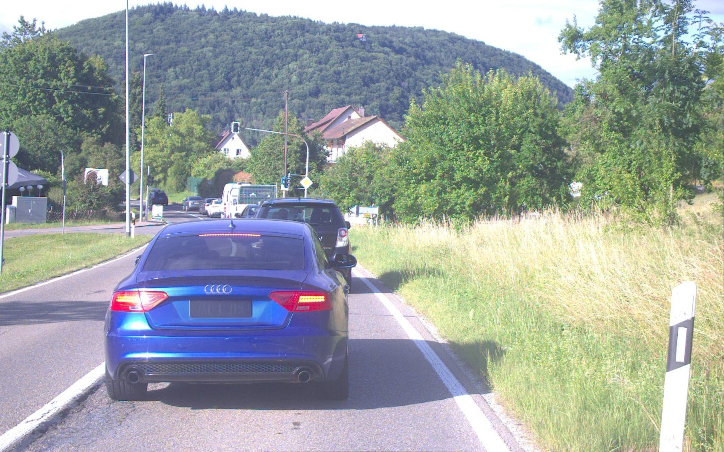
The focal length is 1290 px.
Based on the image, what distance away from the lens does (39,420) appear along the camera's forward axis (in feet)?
29.1

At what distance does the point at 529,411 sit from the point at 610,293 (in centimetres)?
583

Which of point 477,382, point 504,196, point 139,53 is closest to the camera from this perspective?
point 477,382

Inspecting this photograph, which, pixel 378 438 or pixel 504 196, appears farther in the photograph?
pixel 504 196

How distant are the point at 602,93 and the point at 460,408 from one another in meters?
33.7

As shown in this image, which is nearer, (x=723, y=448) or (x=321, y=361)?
(x=723, y=448)

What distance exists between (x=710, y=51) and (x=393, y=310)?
10.8 metres

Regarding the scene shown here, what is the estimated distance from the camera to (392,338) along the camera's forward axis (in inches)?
576

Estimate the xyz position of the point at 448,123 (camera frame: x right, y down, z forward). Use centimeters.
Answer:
(335, -367, 4856)

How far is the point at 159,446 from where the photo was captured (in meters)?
8.15

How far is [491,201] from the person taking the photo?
50547 millimetres

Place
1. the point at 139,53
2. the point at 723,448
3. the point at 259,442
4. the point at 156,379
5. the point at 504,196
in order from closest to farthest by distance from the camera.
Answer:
the point at 723,448 < the point at 259,442 < the point at 156,379 < the point at 504,196 < the point at 139,53

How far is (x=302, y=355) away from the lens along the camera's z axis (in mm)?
8828

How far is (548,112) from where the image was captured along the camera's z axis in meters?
59.9

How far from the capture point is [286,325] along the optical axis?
8863 mm

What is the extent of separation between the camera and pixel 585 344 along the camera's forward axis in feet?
37.2

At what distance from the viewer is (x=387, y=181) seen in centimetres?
7915

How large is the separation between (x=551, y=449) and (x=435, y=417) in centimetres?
145

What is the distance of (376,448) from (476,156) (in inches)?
1555

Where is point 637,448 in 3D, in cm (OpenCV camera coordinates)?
(164, 133, 762)

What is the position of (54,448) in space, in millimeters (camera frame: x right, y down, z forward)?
(-1878, 1390, 7959)

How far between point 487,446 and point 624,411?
88cm

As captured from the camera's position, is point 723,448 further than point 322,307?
No
